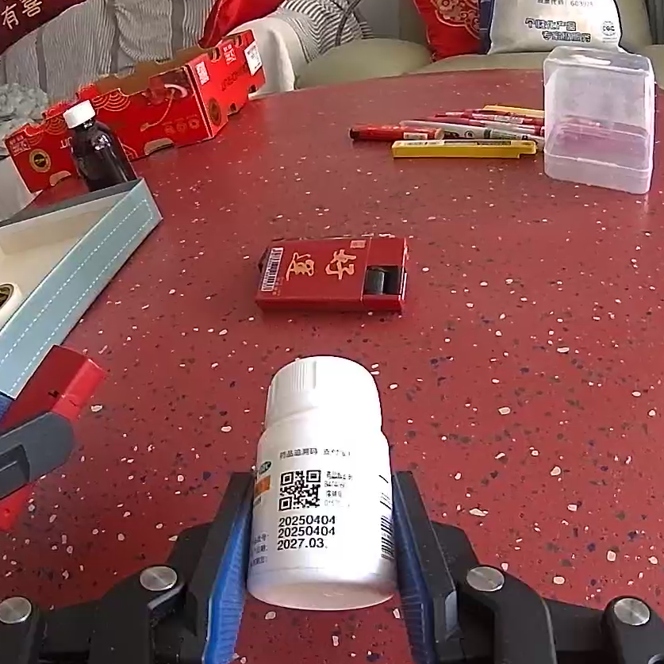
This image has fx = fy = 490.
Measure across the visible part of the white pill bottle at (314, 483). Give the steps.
Real size ~ 3.0 cm
Endpoints: (255, 483), (392, 483)
Apparent size = 392 - 255 = 137 px
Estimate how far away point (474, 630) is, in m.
0.068
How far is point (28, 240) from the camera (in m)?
0.374
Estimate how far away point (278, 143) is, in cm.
41.0
